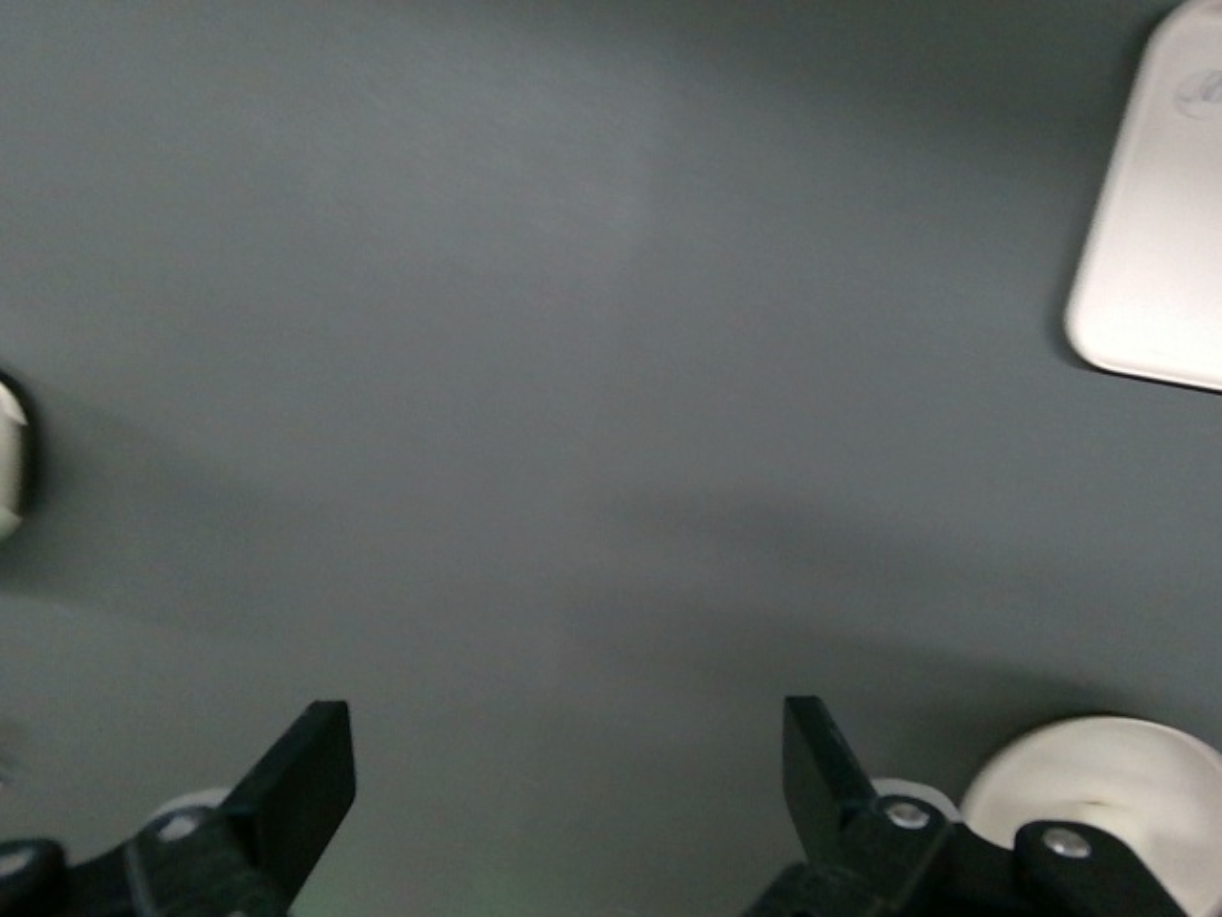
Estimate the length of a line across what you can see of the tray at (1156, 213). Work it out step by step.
Actual size: about 19.4 cm
Opposite edges: (1142, 58), (1142, 377)
Size in pixels = 377 - 58 = 319 px
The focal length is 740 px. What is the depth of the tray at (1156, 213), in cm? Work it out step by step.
Distance = focal length * actual size / size in pixels = 740 * 19.4 / 319 = 45.0 cm
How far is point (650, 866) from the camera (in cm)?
58.6
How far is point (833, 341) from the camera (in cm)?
49.5
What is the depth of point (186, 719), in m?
0.59
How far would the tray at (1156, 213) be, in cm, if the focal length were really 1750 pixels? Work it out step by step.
Distance = focal length * actual size / size in pixels = 1750 * 19.4 / 319 = 106.4 cm
